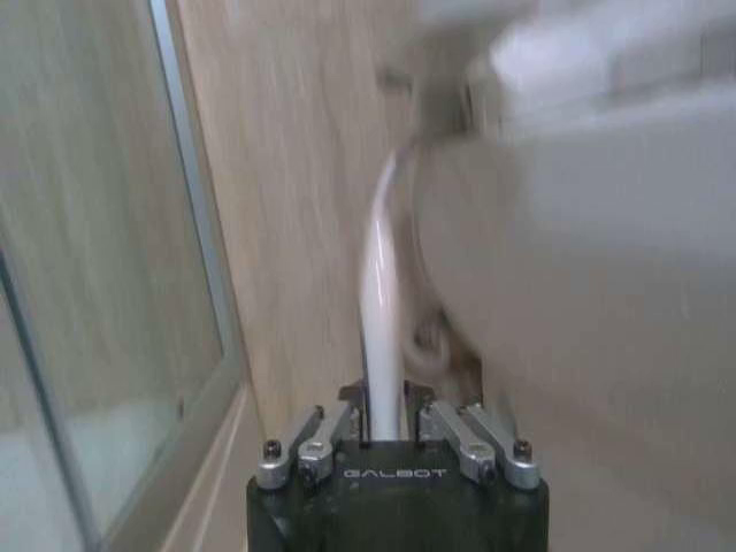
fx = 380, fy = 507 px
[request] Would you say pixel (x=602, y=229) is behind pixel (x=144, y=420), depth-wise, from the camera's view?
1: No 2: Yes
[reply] 1
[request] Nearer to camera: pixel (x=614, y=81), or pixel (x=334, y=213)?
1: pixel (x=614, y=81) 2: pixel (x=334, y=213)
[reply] 1
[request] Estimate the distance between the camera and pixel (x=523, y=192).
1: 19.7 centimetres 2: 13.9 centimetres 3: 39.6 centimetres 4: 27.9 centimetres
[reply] 4
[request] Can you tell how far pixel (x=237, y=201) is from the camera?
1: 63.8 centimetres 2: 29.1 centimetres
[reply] 1
